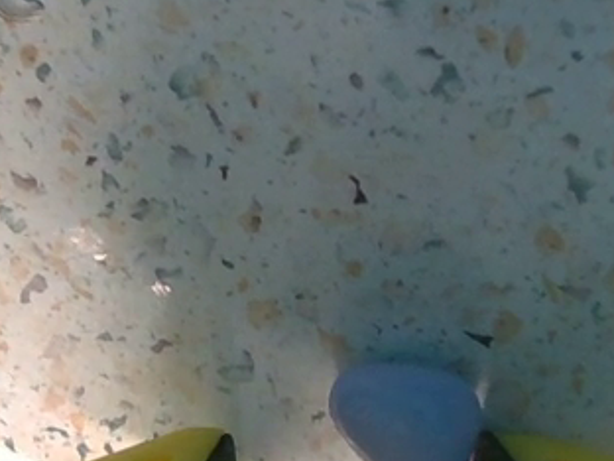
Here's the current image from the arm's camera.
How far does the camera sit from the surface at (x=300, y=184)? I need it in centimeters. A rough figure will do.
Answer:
Approx. 8 cm.
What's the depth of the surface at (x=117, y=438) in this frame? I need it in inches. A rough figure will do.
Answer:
Approx. 4 in.
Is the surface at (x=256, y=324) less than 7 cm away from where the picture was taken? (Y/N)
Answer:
N.
